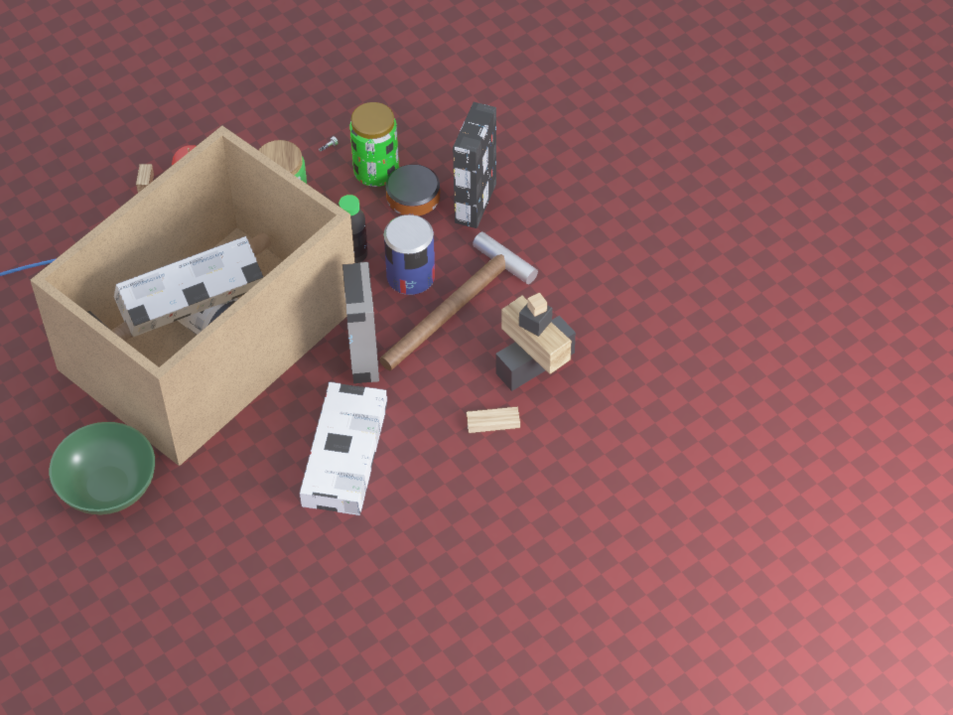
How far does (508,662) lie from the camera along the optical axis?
2.80 m

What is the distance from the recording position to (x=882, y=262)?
3.19m

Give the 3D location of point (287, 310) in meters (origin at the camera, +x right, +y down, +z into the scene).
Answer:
(-0.273, -0.068, 2.979)

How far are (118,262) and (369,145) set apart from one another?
439 mm

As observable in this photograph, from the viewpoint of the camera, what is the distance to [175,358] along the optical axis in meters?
2.82

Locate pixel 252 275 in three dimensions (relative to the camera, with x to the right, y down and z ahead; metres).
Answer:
(-0.324, -0.119, 2.996)

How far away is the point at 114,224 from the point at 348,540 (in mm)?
565

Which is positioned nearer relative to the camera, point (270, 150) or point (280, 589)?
point (280, 589)

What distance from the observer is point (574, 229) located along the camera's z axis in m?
3.23

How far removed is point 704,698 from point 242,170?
1.03 m

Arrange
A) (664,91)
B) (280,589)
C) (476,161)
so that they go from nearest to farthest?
(280,589) → (476,161) → (664,91)

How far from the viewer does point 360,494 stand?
2914mm

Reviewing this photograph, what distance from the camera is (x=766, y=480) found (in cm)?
296.2

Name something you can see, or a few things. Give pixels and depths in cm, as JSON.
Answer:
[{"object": "box", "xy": [360, 322], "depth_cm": 294.1}]

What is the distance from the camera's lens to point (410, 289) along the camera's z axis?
3142 mm

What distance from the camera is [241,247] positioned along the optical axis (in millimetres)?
3002

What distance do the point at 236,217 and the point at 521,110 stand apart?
510mm

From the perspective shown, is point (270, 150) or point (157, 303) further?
point (270, 150)
